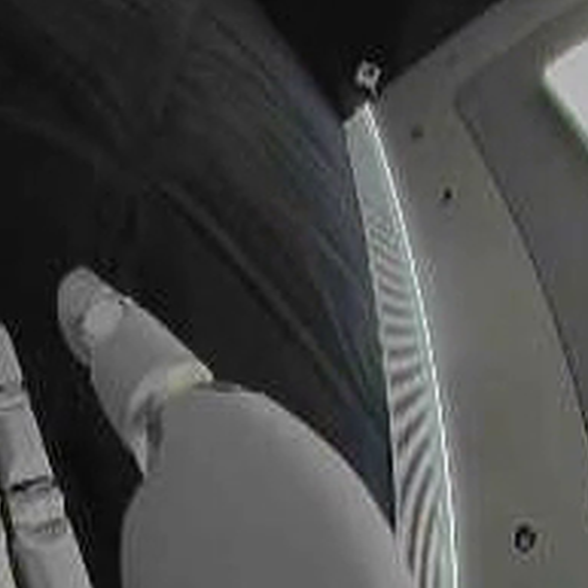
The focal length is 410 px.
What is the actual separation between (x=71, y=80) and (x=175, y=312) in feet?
1.83

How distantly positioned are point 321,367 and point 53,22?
126.0cm

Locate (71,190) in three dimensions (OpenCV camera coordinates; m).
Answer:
(-0.455, -0.198, 0.791)

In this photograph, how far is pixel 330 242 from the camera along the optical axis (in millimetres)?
2148

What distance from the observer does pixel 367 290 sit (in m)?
2.43

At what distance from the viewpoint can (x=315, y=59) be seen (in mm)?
3405

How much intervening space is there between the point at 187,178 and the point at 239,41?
125.4cm

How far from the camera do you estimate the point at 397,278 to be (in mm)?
2514

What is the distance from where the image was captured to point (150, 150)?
1.10m

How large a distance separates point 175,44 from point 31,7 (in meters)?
0.66

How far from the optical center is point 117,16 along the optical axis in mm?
1229

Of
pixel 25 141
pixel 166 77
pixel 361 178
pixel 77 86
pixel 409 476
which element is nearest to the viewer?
pixel 25 141

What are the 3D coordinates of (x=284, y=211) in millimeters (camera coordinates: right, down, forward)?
(-29, -271, 1763)

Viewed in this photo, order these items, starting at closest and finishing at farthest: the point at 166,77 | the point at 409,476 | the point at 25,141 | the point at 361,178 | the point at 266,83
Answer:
the point at 25,141 < the point at 166,77 < the point at 409,476 < the point at 266,83 < the point at 361,178

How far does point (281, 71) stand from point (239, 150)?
1.24 meters

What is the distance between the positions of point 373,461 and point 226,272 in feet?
3.13

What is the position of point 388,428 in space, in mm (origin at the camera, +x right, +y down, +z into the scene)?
(479, 491, 2018)

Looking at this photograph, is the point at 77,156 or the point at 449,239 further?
the point at 449,239

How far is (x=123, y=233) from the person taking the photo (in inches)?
34.92

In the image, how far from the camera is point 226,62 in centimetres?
186.9

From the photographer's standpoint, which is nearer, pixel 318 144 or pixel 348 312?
pixel 348 312

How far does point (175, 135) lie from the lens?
1235mm
